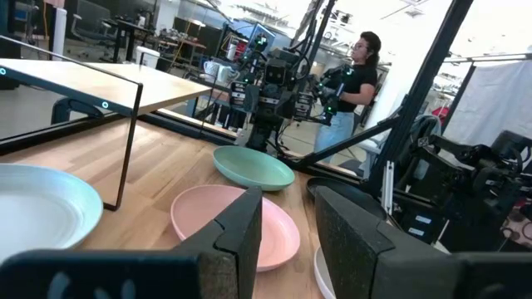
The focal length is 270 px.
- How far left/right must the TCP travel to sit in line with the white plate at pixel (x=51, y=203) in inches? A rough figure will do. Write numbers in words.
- Left by eleven inches
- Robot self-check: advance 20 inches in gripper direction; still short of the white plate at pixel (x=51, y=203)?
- No
